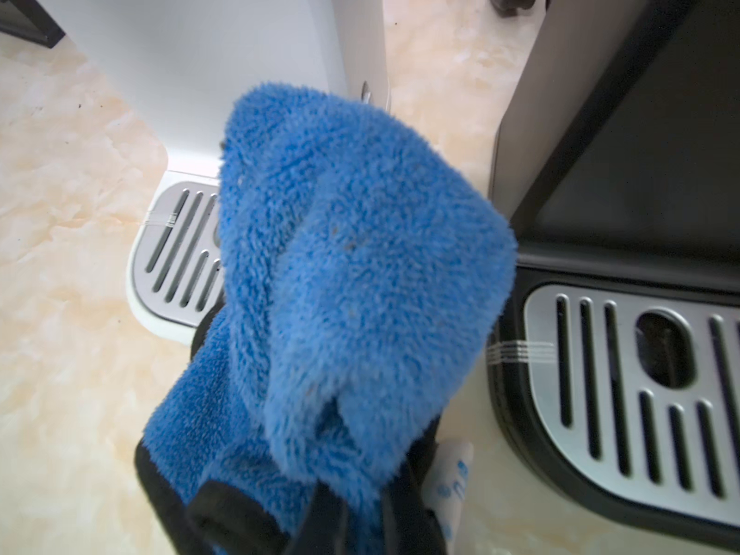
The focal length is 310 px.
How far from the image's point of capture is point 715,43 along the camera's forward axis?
63 millimetres

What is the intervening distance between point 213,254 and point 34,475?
0.450ft

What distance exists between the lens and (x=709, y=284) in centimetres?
12.7

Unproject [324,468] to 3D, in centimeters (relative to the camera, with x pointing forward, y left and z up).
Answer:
(6.7, 1.0, -3.8)

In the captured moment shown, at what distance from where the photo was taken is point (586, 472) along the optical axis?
0.114 metres

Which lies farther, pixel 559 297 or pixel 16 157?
pixel 16 157

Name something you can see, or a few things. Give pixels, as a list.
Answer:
- fluffy blue cloth (350, 269)

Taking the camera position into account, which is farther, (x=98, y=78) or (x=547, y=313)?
(x=98, y=78)

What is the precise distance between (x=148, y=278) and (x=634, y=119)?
19.7 cm

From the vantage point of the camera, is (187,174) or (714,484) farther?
(187,174)

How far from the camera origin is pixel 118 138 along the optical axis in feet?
0.722

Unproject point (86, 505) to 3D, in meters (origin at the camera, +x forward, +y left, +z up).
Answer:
(0.148, 0.135, -0.101)

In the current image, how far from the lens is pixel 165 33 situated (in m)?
0.109

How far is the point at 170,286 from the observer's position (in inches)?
5.92

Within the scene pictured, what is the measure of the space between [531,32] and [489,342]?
0.203m

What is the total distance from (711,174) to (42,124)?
1.291 ft

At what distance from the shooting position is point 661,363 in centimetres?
12.9

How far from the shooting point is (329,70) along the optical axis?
0.362ft
